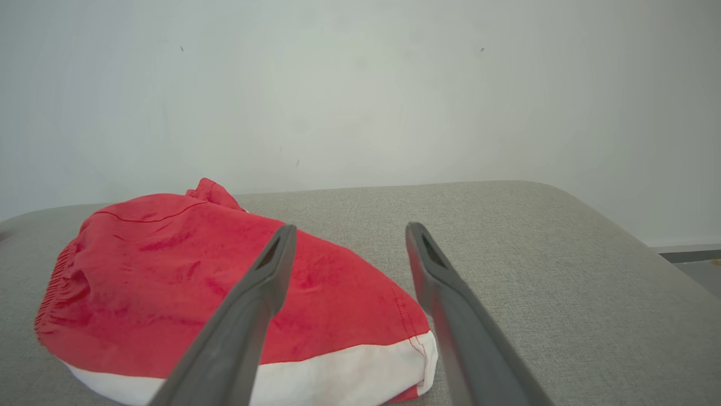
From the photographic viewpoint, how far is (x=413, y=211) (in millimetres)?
375

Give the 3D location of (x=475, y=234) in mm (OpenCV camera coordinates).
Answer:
(133, 11, 320)

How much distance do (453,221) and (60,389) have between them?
1.303 feet

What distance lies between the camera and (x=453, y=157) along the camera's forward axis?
0.605 meters

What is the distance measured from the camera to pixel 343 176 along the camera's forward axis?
24.96 inches

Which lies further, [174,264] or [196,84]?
[196,84]

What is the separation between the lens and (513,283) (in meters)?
0.252

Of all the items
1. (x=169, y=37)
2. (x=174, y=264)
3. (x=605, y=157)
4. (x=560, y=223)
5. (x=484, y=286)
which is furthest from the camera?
(x=605, y=157)

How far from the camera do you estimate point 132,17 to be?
1.645 ft

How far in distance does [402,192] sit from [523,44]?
37.8 centimetres

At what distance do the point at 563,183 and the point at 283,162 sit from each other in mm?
637

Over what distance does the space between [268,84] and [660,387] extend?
668 mm

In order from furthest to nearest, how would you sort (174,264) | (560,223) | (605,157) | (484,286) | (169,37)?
(605,157) > (169,37) > (560,223) > (484,286) > (174,264)

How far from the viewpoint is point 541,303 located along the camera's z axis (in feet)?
0.759

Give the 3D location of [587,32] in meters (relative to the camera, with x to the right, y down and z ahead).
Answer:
(0.420, -0.356, 0.487)

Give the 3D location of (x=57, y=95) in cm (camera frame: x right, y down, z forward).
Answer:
(-67.4, -28.6, 56.9)

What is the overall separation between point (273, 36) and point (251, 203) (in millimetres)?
331

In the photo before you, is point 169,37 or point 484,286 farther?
point 169,37

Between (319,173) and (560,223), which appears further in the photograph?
(319,173)

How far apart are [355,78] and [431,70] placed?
14.9 centimetres

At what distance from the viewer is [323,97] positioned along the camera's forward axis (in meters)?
0.560

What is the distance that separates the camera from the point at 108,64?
0.540 m

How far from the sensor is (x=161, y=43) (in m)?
0.521
